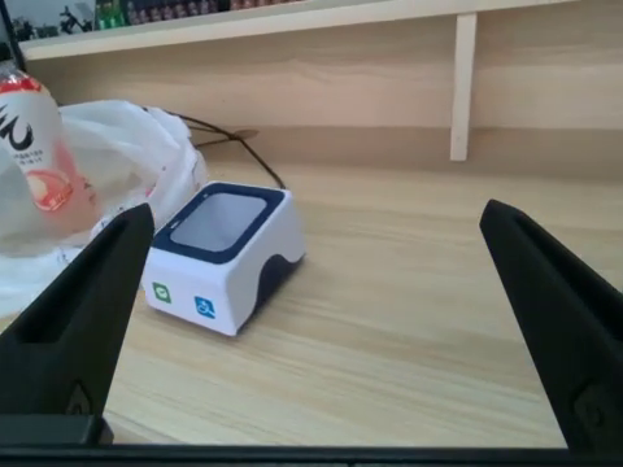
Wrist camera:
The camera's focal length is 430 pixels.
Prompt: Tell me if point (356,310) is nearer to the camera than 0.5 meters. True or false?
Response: true

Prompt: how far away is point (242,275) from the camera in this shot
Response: 0.308 meters

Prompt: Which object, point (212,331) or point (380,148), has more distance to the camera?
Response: point (380,148)

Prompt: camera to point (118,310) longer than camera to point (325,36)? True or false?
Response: false

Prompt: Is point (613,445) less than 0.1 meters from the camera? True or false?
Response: true

